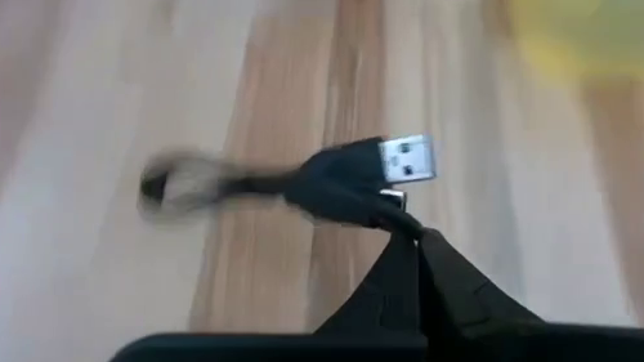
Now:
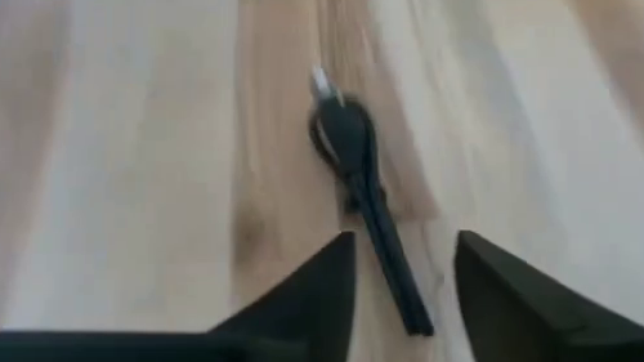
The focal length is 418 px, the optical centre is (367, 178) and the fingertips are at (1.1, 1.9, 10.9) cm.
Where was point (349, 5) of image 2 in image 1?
[361, 112]
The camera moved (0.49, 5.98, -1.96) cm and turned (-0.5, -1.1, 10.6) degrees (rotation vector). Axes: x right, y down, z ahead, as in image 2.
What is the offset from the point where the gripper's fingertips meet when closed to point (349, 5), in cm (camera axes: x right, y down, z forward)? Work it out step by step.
Match in image 1: (361, 112)
Lens distortion: small
Corrected for the turn = (361, 112) rotated by (0.5, 1.1, -10.6) degrees = (357, 110)
Disparity in y = 110 - 5 = 105 px
Pixels from centre = 110 - 178 = -68 px
Depth = (focal length × move down - pixels from centre × move ahead) / disparity = (418 × 5.98 - (-68) × (-1.96)) / 105 = (2499.64 - 133.28) / 105 = 2366.36 / 105 = 22.5 cm
Right of the camera = (x - centre x) × depth / focal length = (349 - 367) × 22.5 / 418 = -1.0 cm
Down from the camera = (y - centre y) × depth / focal length = (5 - 178) × 22.5 / 418 = -9.3 cm
From the fingertips = (right, down, depth) - fingertips = (-1.0, -9.3, 22.5) - (1.1, 1.9, 10.9) = (-2.1, -11.2, 11.6) cm
If I closed now, would that point be between the fingertips? no
